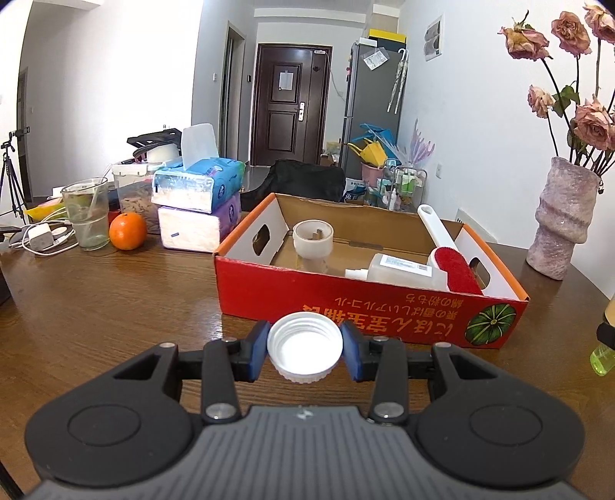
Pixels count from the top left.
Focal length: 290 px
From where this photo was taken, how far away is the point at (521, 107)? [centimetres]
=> 79.1 centimetres
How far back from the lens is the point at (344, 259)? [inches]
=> 16.6 inches
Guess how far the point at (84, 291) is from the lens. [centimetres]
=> 28.6 centimetres
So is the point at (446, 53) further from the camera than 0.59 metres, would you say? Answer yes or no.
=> Yes
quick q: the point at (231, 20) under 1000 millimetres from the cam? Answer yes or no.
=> No
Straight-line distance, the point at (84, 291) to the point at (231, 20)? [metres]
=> 3.631 metres
